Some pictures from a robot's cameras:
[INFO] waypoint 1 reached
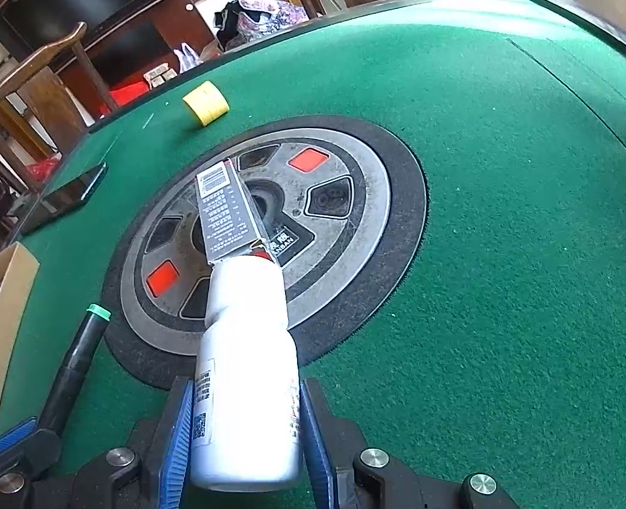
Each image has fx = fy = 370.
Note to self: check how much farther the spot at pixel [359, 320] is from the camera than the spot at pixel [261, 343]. 0.049 m
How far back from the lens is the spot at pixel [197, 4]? 1.713 m
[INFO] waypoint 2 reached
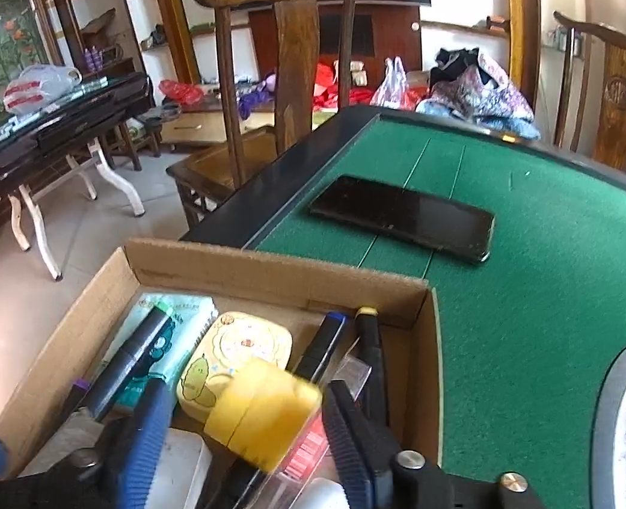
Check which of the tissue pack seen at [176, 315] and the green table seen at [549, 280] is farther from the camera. the green table
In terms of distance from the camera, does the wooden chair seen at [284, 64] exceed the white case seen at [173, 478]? yes
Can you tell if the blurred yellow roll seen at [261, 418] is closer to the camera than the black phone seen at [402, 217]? yes
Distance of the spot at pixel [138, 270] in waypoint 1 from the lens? 0.235 m
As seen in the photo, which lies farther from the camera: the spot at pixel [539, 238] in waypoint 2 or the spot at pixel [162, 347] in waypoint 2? the spot at pixel [539, 238] in waypoint 2
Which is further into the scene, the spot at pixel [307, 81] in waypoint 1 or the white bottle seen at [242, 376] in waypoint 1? the spot at pixel [307, 81] in waypoint 1
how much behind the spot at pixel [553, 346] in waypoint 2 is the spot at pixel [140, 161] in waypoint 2 2.143 m
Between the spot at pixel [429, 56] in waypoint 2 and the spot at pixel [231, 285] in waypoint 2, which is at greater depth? the spot at pixel [429, 56] in waypoint 2
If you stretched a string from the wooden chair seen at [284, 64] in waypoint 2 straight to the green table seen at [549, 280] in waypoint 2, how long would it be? 0.673 m
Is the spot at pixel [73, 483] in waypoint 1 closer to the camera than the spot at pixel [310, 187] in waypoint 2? yes
